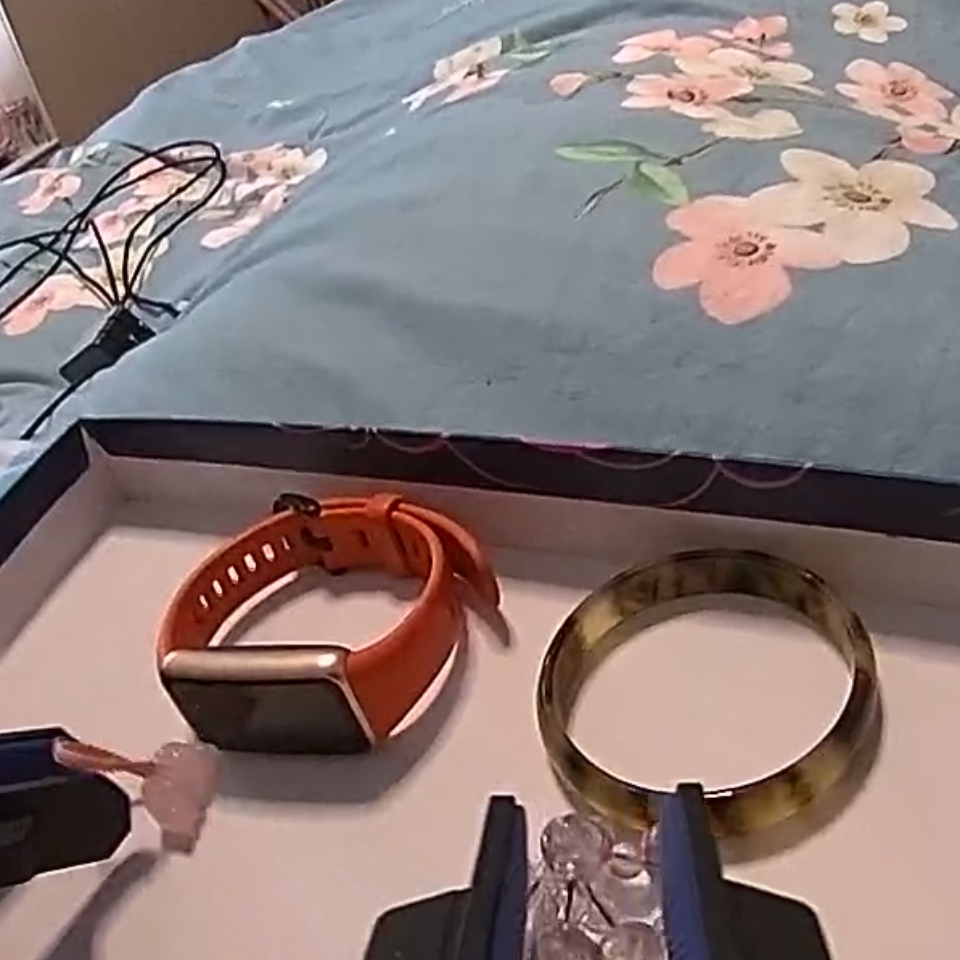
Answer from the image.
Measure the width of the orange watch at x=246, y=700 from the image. 0.066 m.
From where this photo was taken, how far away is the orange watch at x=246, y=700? 0.182 m.
